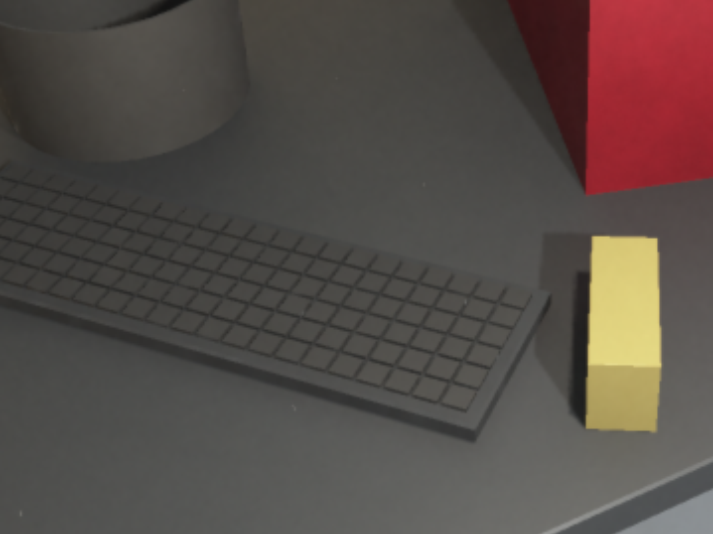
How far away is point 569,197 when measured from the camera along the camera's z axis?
943 mm

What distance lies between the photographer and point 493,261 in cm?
89.7

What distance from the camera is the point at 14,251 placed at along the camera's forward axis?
928 mm

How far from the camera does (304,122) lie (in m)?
1.048

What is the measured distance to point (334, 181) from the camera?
98.4cm

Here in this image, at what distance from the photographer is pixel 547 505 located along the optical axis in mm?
731
